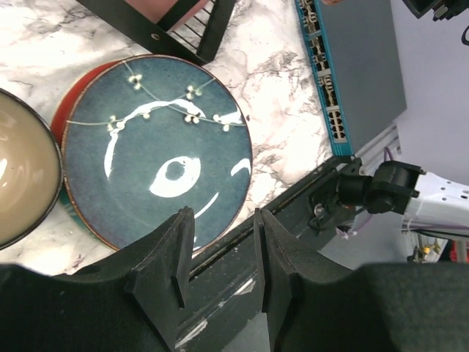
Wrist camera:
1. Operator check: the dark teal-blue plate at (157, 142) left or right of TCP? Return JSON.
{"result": "left"}
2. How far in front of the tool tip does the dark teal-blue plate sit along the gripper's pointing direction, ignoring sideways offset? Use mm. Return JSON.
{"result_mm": 147}
